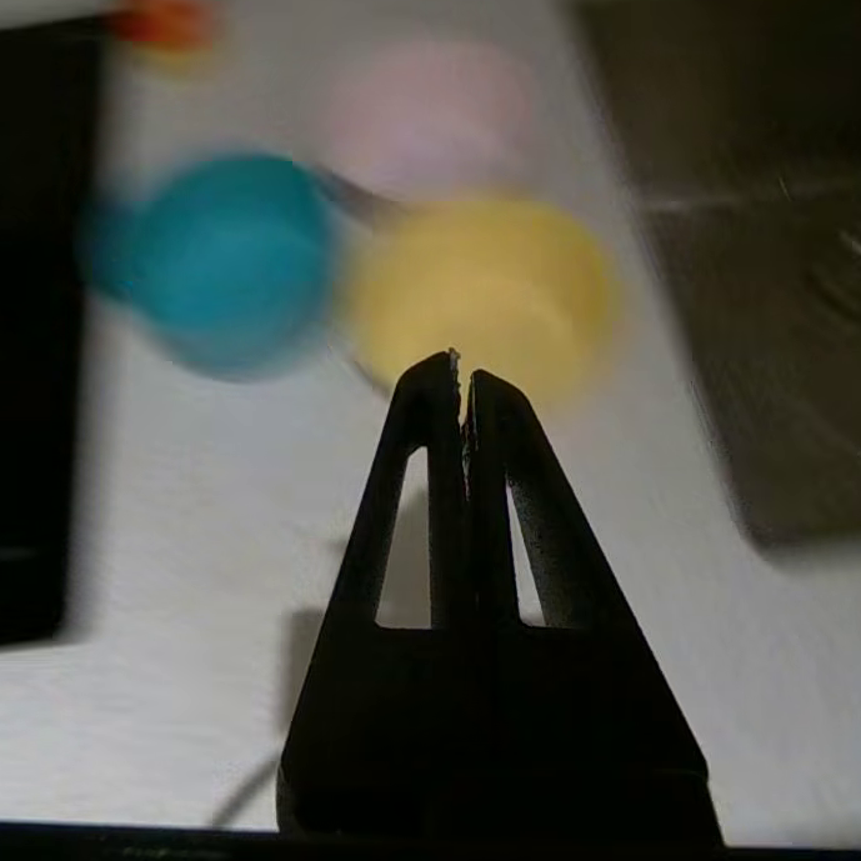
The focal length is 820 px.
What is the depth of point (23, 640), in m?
0.362
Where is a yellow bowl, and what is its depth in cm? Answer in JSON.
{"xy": [480, 281], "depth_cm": 41.4}
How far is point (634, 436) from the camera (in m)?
0.372
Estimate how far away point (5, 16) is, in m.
0.594
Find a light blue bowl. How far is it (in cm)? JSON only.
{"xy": [225, 250], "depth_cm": 45.5}
